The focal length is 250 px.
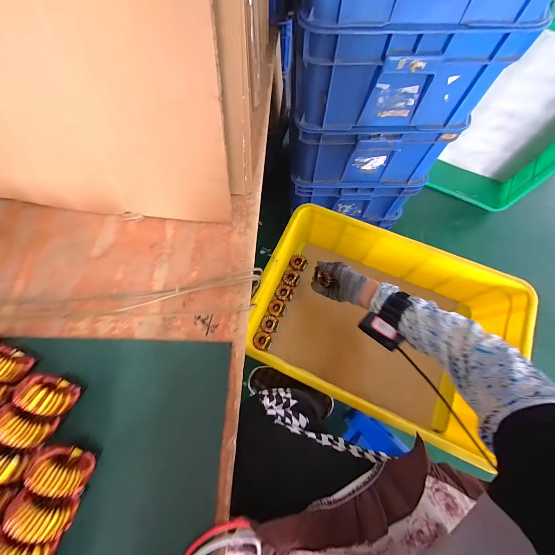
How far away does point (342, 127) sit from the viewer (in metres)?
0.582

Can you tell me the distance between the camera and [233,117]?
1.025ft

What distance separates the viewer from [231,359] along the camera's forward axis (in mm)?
304

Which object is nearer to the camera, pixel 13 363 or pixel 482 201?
pixel 13 363

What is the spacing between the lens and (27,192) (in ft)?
1.169

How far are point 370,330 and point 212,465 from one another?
291mm

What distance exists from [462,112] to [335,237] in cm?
38.5

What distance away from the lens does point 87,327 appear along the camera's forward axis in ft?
1.035

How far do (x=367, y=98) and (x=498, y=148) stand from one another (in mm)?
957

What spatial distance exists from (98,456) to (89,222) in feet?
0.968

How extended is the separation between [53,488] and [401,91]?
30.51 inches

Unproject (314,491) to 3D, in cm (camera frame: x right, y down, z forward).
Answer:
(7.1, 40.5, 47.9)

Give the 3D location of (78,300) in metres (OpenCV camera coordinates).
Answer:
(-0.255, 0.029, 0.323)

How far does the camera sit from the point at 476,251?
3.793 ft

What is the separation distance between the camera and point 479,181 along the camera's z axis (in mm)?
1128

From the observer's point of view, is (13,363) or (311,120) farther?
(311,120)

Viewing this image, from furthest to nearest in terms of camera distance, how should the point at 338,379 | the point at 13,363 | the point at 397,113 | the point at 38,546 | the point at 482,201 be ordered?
the point at 482,201 > the point at 338,379 > the point at 397,113 > the point at 13,363 > the point at 38,546

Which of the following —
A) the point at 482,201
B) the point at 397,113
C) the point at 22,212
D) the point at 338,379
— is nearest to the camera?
the point at 22,212

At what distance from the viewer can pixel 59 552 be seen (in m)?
0.241

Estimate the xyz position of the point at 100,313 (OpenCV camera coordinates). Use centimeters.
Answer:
(-22.2, 4.6, 31.9)

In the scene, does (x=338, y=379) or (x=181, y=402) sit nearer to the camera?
(x=181, y=402)

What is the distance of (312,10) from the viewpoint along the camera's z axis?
1.331 ft

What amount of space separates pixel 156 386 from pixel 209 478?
0.114m
